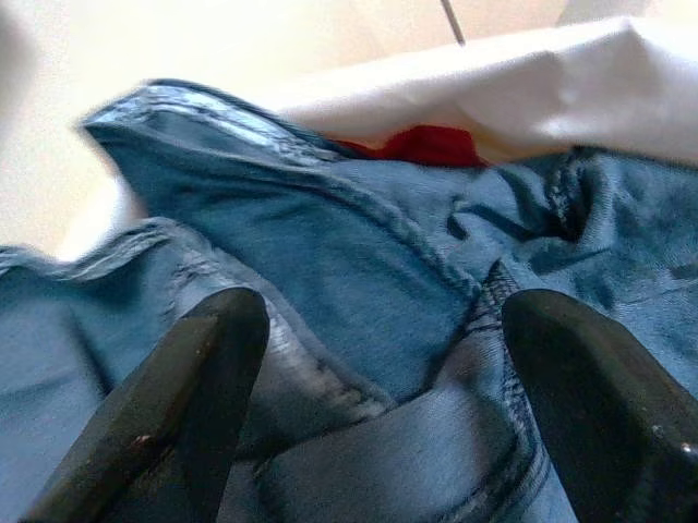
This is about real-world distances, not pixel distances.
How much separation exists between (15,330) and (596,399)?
15.2cm

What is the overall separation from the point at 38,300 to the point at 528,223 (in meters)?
0.159

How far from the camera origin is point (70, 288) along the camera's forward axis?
138 mm

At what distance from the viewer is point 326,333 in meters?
0.130

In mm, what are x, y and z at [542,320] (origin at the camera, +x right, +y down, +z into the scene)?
(37, 12, 86)

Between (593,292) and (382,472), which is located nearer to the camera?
(382,472)

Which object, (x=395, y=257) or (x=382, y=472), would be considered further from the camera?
(x=395, y=257)

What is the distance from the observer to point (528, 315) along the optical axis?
9.1cm

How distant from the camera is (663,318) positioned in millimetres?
136

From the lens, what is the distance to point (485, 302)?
13.3 centimetres

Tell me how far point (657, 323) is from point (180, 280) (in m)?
0.149

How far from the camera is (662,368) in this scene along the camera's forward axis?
6.8cm

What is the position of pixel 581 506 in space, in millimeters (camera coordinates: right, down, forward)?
(38, 41, 75)

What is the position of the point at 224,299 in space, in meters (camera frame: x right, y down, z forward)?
(-0.026, 0.008, 0.088)

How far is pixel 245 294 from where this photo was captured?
93mm

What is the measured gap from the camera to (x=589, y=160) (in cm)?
14.4

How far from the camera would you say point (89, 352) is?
0.430 ft

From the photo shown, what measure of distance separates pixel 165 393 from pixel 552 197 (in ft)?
0.443

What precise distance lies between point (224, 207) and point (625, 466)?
0.424 feet

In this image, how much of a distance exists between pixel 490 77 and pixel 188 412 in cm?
12.1

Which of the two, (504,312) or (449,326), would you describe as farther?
(449,326)
